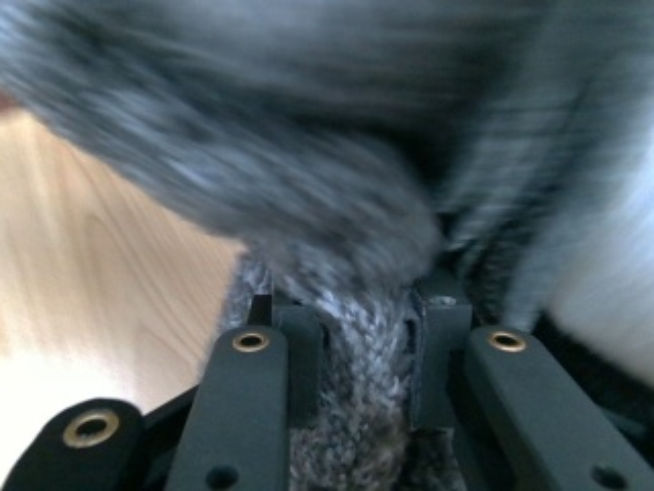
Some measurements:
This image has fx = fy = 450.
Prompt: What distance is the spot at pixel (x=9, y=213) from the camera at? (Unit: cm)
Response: 19.3cm

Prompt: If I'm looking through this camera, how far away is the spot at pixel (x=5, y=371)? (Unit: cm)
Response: 16.3cm

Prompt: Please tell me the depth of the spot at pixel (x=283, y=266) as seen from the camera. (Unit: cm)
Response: 8.4cm

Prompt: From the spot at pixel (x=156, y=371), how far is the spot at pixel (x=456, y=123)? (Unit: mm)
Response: 138mm

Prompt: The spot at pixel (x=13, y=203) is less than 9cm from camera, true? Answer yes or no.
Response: no

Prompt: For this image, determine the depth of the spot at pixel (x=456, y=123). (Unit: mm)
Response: 77mm

